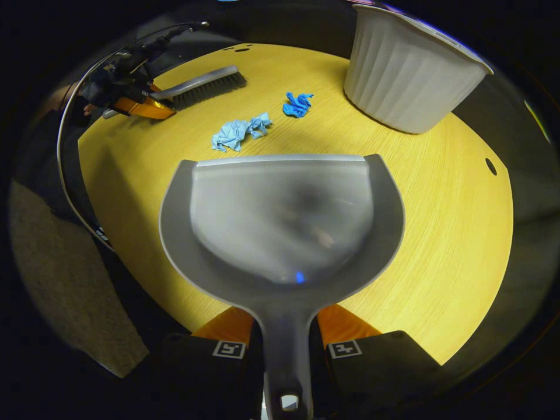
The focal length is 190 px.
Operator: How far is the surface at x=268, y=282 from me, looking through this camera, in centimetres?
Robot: 14.5 cm
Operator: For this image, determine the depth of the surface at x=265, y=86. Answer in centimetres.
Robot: 28.5 cm
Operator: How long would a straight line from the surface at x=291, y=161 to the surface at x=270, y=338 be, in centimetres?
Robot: 16.1 cm
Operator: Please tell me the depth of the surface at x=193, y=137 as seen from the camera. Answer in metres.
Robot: 0.255 m
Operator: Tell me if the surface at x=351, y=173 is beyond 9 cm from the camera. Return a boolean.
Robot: True
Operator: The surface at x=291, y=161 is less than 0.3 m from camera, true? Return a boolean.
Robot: True
